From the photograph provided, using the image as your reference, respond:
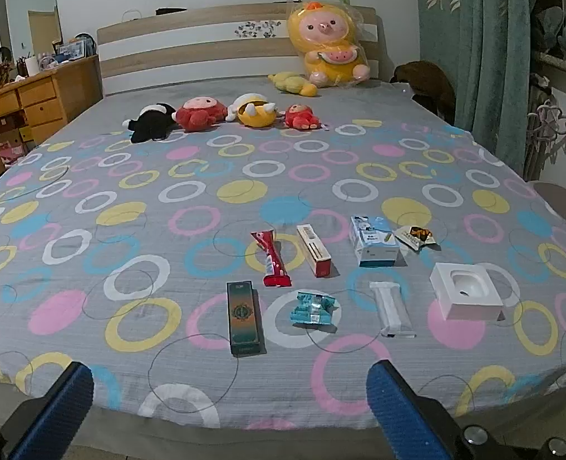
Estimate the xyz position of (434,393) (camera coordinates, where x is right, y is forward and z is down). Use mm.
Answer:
(194, 355, 190)

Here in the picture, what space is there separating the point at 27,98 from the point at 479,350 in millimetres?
2276

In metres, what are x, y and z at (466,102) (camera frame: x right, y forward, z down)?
(0.886, 1.385, -0.617)

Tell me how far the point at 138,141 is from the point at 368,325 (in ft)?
3.305

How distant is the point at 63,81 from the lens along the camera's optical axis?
1.553m

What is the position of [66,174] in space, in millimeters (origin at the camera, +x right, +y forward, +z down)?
(-662, 902, -192)

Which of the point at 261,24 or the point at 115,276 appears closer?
the point at 115,276

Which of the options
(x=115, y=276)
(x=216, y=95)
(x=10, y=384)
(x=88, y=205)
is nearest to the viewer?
(x=10, y=384)

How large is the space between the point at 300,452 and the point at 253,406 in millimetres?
101

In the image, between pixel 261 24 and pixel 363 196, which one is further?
pixel 261 24

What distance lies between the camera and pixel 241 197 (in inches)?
28.58

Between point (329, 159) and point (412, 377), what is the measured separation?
64.5 cm

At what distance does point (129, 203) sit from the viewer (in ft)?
2.351

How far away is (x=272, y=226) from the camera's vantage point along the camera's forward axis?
2.066 ft

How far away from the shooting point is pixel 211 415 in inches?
13.11

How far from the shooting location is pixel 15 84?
141.6cm

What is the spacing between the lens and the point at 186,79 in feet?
6.420

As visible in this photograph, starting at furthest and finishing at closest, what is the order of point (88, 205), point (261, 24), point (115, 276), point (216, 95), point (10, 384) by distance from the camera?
point (261, 24), point (216, 95), point (88, 205), point (115, 276), point (10, 384)

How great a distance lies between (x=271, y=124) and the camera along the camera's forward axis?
1174mm

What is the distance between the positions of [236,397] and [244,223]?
0.352 m

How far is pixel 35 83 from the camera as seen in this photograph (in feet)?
4.767

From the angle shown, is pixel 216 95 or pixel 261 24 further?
pixel 261 24

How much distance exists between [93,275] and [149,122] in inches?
30.78
